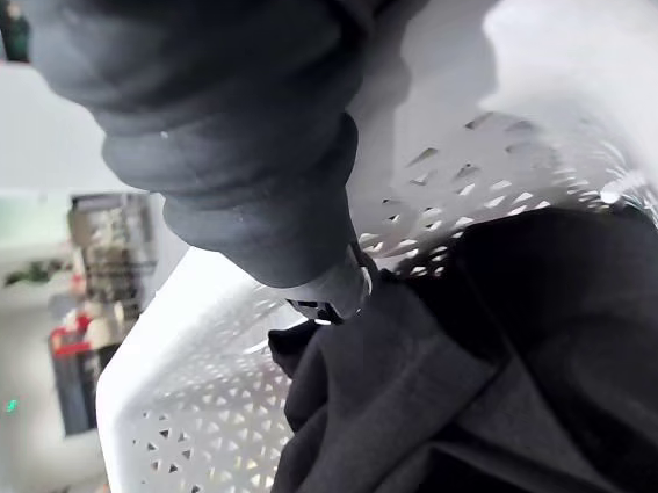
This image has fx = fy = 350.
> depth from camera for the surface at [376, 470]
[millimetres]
99 millimetres
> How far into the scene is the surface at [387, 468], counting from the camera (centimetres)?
9.9 centimetres
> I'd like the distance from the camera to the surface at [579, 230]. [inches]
4.5 inches
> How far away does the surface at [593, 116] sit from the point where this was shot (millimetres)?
77 millimetres
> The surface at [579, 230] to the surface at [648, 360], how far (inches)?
1.7 inches
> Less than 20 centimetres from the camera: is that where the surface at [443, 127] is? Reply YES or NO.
YES
